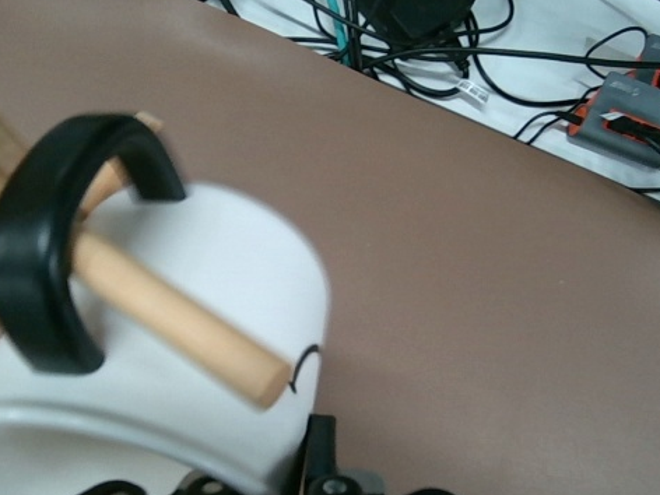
(1) camera to the surface at (x=213, y=73) distance pls
(Unit: cm)
Solution: 47.0 cm
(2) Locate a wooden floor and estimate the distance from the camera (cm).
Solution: I can't spot any wooden floor.
(3) what is the distance from camera to the surface at (x=88, y=301) minus the distance to the black handle at pixel (x=31, y=257)
(Unit: cm)
Solution: 2.8 cm
(4) Point to a wooden peg.
Solution: (x=176, y=319)
